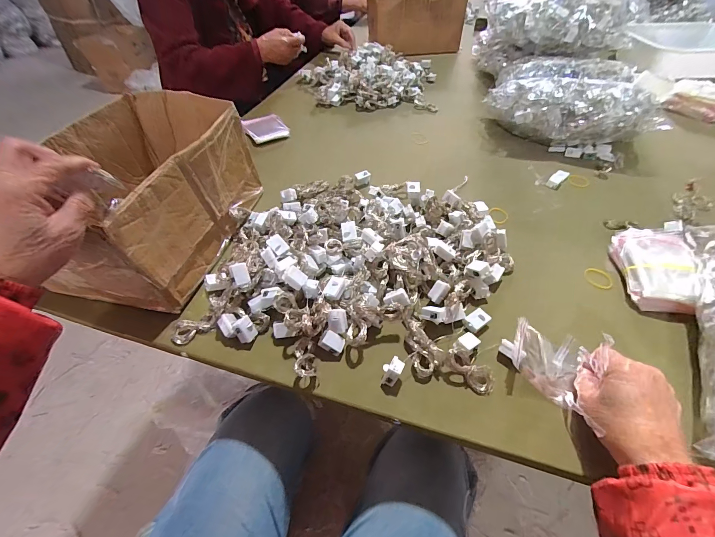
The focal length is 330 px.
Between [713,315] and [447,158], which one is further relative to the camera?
[447,158]

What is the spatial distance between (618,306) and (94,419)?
51.28 inches

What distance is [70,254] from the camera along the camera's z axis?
0.919 ft

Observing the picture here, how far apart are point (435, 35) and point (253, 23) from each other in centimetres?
60.9

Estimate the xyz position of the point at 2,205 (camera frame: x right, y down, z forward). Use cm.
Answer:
(-25.2, -4.5, 23.4)

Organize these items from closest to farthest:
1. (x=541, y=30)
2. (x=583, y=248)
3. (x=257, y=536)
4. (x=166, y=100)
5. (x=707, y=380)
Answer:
(x=707, y=380), (x=257, y=536), (x=583, y=248), (x=166, y=100), (x=541, y=30)

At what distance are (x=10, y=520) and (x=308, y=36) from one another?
1671mm

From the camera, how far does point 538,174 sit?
0.593 metres

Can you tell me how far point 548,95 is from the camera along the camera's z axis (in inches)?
22.81

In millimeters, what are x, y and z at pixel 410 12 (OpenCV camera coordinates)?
(163, -788, 1011)

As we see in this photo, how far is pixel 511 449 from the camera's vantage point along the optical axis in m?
0.303

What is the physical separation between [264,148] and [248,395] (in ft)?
1.628

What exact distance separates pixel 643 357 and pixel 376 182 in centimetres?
43.9

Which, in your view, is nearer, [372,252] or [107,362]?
[372,252]

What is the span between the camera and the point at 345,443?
0.804 metres

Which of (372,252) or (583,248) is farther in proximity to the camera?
(583,248)

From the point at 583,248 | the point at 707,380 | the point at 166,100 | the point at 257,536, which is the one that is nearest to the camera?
the point at 707,380

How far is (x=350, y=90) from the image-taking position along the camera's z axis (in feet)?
2.737

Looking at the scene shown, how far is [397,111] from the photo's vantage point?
78.7 centimetres

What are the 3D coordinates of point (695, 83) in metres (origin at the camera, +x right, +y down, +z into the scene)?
(0.774, -0.421, 0.749)

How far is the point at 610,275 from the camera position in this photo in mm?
438

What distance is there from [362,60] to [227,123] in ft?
2.020

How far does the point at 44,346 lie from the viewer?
0.838ft
